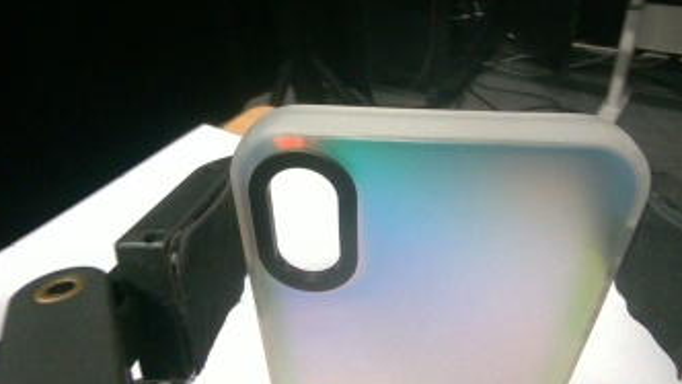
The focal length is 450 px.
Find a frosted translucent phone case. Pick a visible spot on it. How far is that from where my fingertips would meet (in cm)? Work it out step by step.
Where the fingertips would meet: at (414, 183), depth ≈ 11.2 cm
Frosted translucent phone case: at (496, 198), depth ≈ 7.4 cm
Forward = object depth - fingertip depth = 7.4 - 11.2 = -3.8 cm
Right of the fingertips ≈ 1.0 cm
Down from the fingertips ≈ 0.0 cm
Distance = sqrt(forward^2 + right^2 + down^2) = sqrt((-3.8)^2 + 1.0^2 + 0.0^2) = 3.9 cm
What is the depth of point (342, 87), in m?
1.605
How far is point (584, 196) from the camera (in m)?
0.073
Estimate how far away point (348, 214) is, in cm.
7.6
